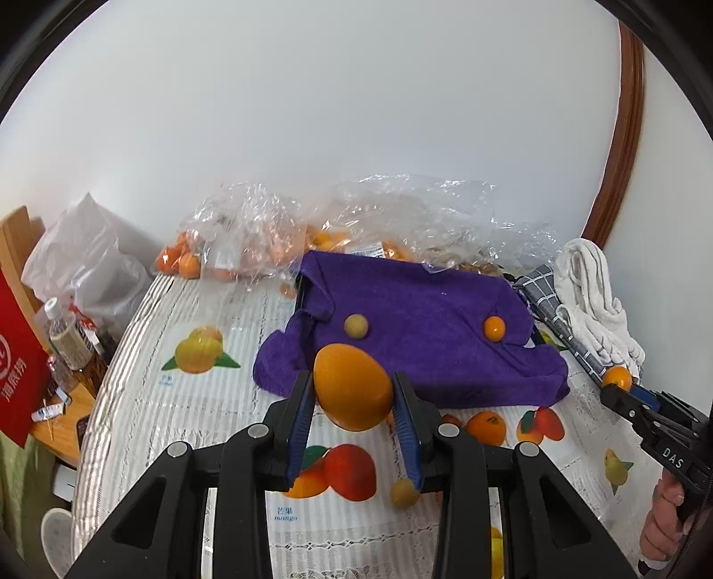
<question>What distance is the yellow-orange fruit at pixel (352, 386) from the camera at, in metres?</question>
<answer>0.105 m or so.</answer>
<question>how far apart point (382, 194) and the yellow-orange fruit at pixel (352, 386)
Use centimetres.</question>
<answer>approx 36.1 cm</answer>
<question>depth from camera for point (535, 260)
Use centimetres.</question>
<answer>The camera is 39.9 cm from point (535, 260).</answer>
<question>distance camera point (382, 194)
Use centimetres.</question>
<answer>Around 39.6 cm.</answer>
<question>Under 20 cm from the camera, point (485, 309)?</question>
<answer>No</answer>
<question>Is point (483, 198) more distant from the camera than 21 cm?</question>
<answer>Yes</answer>
